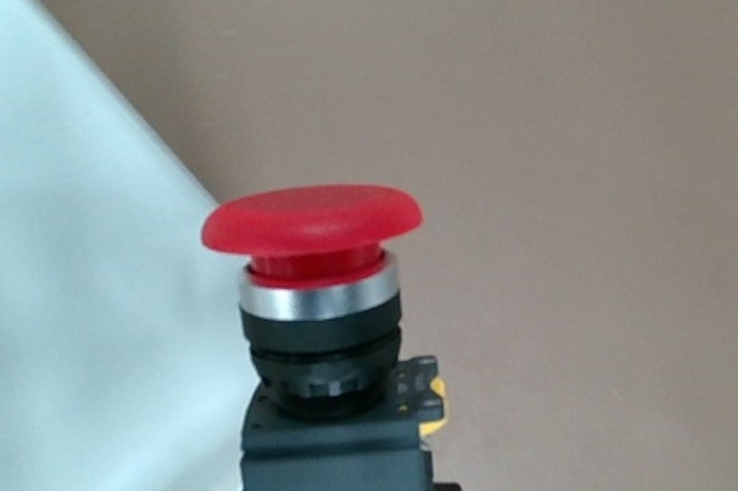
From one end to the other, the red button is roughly 40 millimetres.
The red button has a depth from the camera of 121 millimetres.
